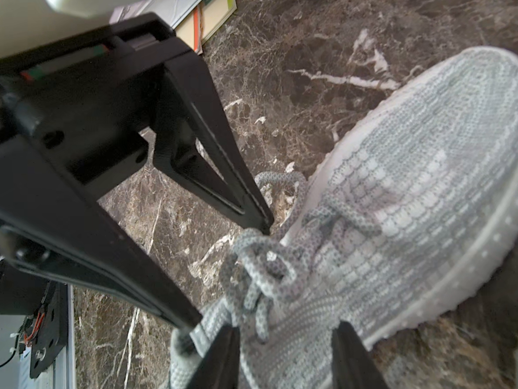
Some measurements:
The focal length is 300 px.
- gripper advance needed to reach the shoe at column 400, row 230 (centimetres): 3.0
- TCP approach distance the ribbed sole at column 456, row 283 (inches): 0.8
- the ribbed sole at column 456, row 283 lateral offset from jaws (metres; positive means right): 0.065
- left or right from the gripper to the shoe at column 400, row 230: right
